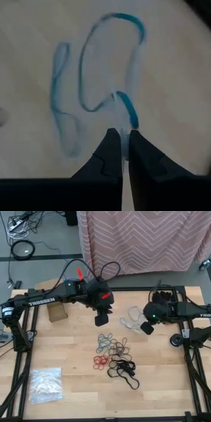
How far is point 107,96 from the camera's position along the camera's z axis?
25.3 cm

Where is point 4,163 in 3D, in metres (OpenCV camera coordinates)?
(-0.115, 0.066, 0.218)

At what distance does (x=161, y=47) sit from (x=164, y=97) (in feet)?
0.247

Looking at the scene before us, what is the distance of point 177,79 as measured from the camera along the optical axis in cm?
27.3

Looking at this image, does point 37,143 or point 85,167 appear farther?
point 37,143

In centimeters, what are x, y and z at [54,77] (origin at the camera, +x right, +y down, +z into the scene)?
(-6.5, -3.6, 24.9)

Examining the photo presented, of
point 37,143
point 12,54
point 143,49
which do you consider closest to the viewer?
point 37,143

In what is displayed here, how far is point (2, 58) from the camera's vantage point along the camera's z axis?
24.5 centimetres

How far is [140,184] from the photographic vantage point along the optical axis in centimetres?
7.0

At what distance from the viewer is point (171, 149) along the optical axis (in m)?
0.249

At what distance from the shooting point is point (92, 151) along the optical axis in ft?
0.769

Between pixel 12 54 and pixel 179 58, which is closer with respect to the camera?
pixel 12 54

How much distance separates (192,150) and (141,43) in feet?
0.530

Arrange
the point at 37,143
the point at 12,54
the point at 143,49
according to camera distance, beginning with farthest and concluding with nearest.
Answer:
the point at 143,49 > the point at 12,54 > the point at 37,143

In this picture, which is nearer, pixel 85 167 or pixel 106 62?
pixel 85 167

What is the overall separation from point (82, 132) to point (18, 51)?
0.135 m

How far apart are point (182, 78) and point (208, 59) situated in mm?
55

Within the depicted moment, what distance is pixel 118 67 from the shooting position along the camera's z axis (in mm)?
265

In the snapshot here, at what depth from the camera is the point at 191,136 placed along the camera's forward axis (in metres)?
0.256

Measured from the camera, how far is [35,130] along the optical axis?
0.231m

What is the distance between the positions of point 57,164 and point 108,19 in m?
0.209

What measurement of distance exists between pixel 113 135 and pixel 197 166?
20.1 centimetres

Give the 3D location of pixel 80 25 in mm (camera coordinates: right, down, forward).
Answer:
(-35, -112, 271)
